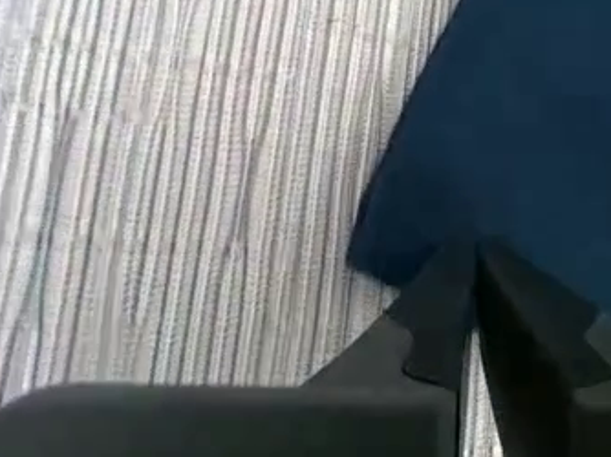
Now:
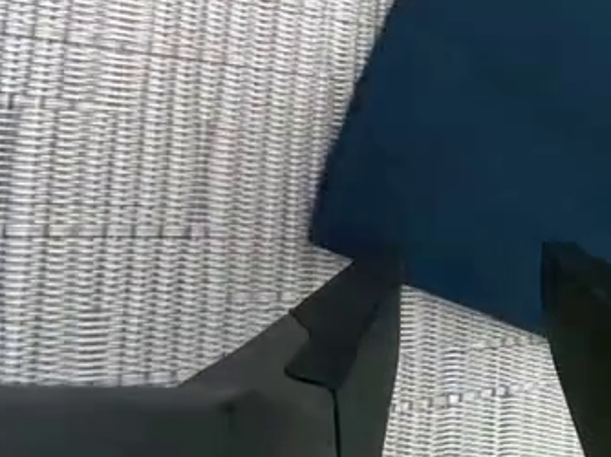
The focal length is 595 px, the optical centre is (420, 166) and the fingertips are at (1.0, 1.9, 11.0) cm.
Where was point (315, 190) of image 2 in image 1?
[355, 213]
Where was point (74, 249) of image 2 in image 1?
[114, 262]
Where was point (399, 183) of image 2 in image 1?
[444, 208]
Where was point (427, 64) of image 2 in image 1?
[479, 89]
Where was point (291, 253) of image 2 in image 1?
[328, 277]
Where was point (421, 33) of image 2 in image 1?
[474, 59]
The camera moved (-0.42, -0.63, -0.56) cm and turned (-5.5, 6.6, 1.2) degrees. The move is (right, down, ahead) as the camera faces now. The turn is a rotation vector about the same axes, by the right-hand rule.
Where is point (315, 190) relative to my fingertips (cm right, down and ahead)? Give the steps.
In image 1: (355, 213)
Lens distortion: small
Corrected for the turn = (355, 213) rotated by (5.5, -6.6, -1.2) degrees = (285, 158)
Shift in y = 158 − 190 = -32 px
Pixels from centre = 158 − 166 = -8 px
Depth = (focal length × move down − pixels from centre × move ahead) ÷ shift = (595 × (-0.63) − (-8) × (-0.56)) ÷ (-32) = (-374.85 − 4.48) ÷ (-32) = -379.33 ÷ (-32) = 11.9 cm
Right of the camera = (x − centre x) × depth ÷ focal length = (315 − 420) × 11.9 ÷ 595 = -2.1 cm
Down from the camera = (y − centre y) × depth ÷ focal length = (190 − 166) × 11.9 ÷ 595 = 0.5 cm
Offset = (right, down, depth) − fingertips = (-2.1, 0.5, 11.9) − (1.0, 1.9, 11.0) = (-3.1, -1.4, 0.9) cm
Would the fingertips close on that exact spot? maybe
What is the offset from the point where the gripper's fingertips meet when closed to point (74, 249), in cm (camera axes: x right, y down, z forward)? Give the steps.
In image 1: (114, 262)
Lens distortion: small
Corrected for the turn = (114, 262) rotated by (5.5, -6.6, -1.2) degrees = (27, 216)
Shift in x = 27 − 74 = -47 px
Pixels from centre = 27 − 420 = -393 px
Depth = (focal length × move right − pixels from centre × move ahead) ÷ shift = (595 × (-0.42) − (-393) × (-0.56)) ÷ (-47) = (-249.9 − 220.08) ÷ (-47) = -469.98 ÷ (-47) = 10.0 cm
Right of the camera = (x − centre x) × depth ÷ focal length = (74 − 420) × 10.0 ÷ 595 = -5.8 cm
Down from the camera = (y − centre y) × depth ÷ focal length = (249 − 166) × 10.0 ÷ 595 = 1.4 cm
Offset = (right, down, depth) − fingertips = (-5.8, 1.4, 10.0) − (1.0, 1.9, 11.0) = (-6.8, -0.5, -1.0) cm
Would the fingertips close on that exact spot? no
